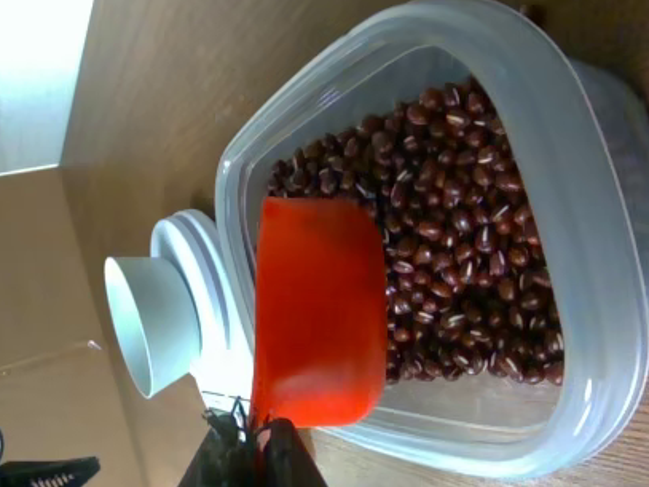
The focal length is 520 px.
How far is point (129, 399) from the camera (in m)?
1.087
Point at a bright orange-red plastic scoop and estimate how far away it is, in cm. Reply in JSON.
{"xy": [321, 275], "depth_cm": 12.0}
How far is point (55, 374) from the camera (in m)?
1.145
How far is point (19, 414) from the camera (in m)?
1.105
